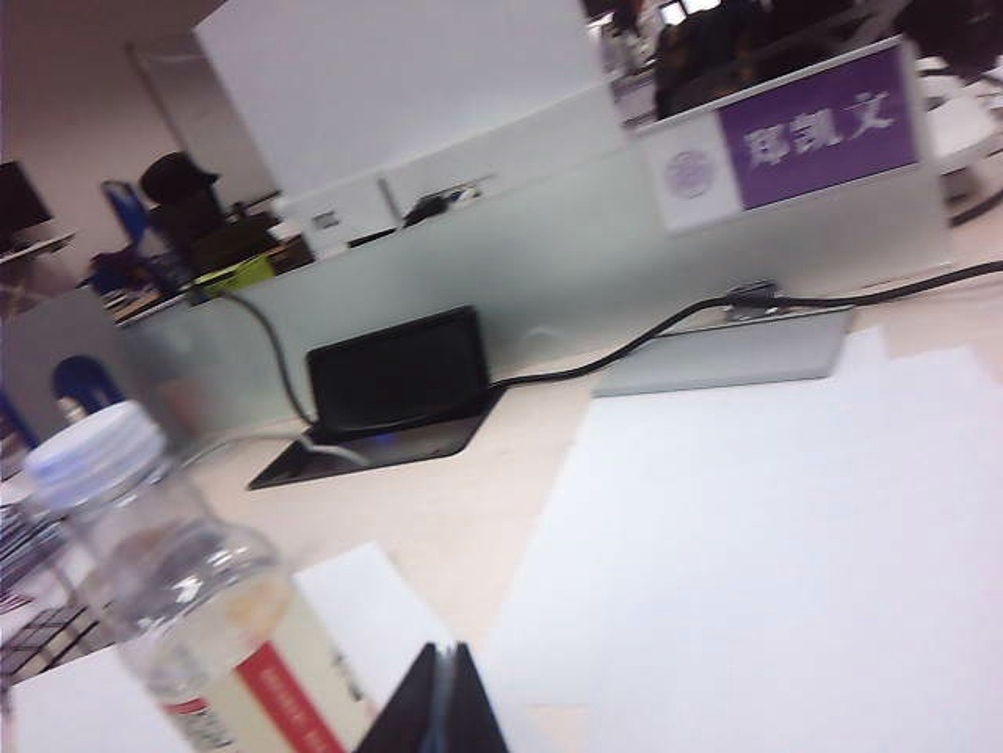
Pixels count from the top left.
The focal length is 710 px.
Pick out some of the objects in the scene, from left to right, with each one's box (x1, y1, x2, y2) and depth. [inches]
- black monitor: [0, 162, 52, 251], 131.8 in
- blue chair: [0, 391, 39, 449], 30.8 in
- clear plastic bottle: [25, 402, 373, 753], 9.9 in
- blue chair: [53, 355, 125, 414], 33.2 in
- blue chair: [100, 180, 150, 246], 37.1 in
- black cap: [139, 152, 219, 204], 85.3 in
- black laptop: [249, 306, 502, 489], 27.7 in
- black monitor: [307, 306, 487, 438], 27.6 in
- white paper sheet: [484, 329, 994, 704], 14.0 in
- white paper sheet: [588, 351, 1003, 753], 12.4 in
- purple name plate: [718, 49, 918, 209], 19.5 in

